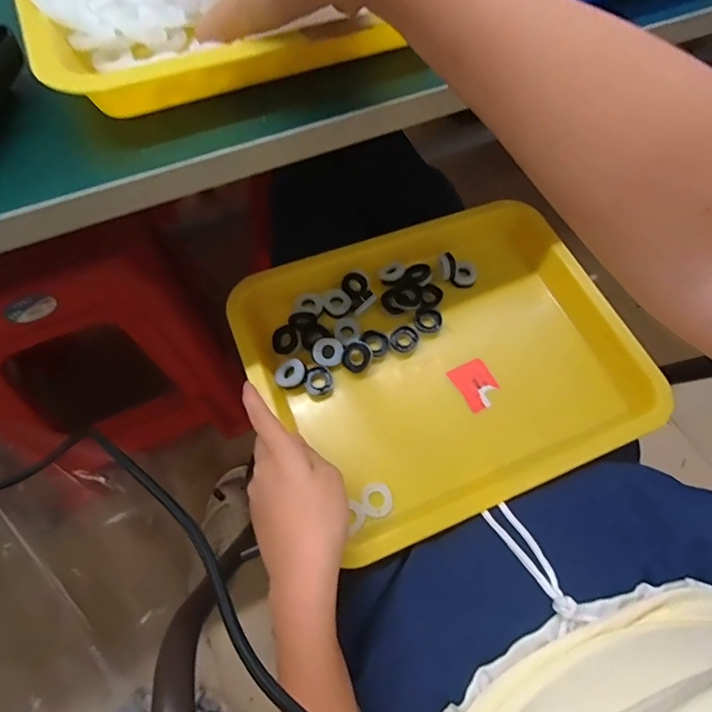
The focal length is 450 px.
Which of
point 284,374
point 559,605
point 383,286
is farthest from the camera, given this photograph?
point 383,286

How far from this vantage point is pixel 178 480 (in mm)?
809

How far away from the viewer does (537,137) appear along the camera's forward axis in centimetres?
18.8

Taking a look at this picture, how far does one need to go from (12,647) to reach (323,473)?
2.015 feet

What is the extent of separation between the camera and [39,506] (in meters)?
0.624

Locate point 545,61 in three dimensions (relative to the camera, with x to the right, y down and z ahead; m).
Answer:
(0.072, -0.112, 0.171)

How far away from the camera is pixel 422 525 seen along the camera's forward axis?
0.332 m

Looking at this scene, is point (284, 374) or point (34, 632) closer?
point (284, 374)

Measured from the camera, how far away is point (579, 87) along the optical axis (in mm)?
167

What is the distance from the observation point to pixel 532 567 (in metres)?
0.284

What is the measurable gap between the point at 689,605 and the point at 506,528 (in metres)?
0.112

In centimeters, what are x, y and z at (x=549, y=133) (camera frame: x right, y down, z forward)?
(7.9, -9.0, 18.2)

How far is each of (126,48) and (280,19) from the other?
119mm

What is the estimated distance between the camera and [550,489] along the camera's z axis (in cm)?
34.5

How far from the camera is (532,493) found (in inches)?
13.48

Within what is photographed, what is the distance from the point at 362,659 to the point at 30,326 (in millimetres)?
512

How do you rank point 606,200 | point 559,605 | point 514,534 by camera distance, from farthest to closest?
point 514,534 → point 559,605 → point 606,200

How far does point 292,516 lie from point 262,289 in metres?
0.210

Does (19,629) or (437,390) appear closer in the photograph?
(437,390)

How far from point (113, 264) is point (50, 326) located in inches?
4.32

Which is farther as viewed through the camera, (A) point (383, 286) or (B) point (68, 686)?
(B) point (68, 686)

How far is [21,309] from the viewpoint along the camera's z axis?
0.507 meters

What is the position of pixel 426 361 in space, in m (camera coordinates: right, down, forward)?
(0.066, 0.006, 0.421)
